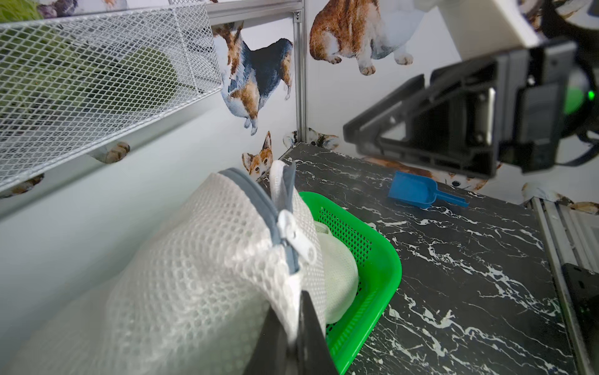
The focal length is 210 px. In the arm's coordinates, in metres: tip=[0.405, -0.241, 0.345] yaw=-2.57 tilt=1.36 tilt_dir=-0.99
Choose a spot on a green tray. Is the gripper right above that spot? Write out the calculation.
Green tray: pixel (385, 269)
Where the gripper would land: (293, 301)
Gap right in the image ≈ 0.154 m
Gap up in the image ≈ 0.158 m
Image right, in the arm's axes = (cos(yaw), sin(yaw)) = (cos(-2.57), sin(-2.57)) = (-0.841, -0.541)
Image up, in the arm's axes = (-sin(yaw), cos(yaw)) = (0.541, -0.841)
Move = gap right · image right + gap up · image up = 0.154 · (-0.841, -0.541) + 0.158 · (0.541, -0.841) = (-0.044, -0.216) m
New position = tip + move = (0.405, -0.241) + (-0.044, -0.216) = (0.361, -0.457) m
Length of the move = √((-0.044)² + (-0.216)²) = 0.220 m
Lined up (within 0.02 m)? 0.220 ≥ 0.02, so no
